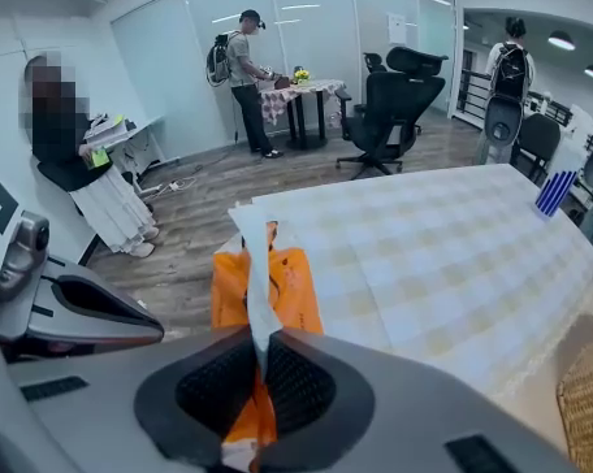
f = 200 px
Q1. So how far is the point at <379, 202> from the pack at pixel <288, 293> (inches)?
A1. 12.5 inches

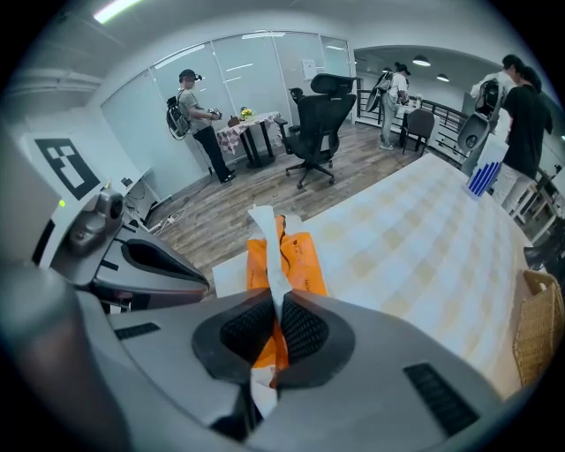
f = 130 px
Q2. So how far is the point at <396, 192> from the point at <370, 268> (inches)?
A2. 7.1 inches

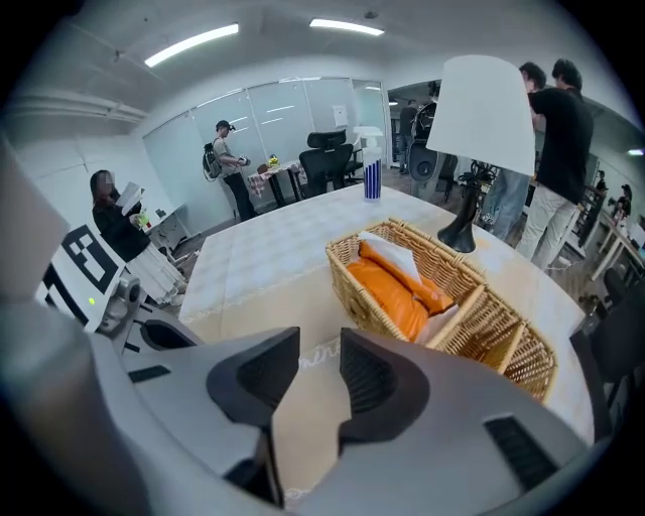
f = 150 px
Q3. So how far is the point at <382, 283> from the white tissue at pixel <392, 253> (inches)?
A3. 1.5 inches

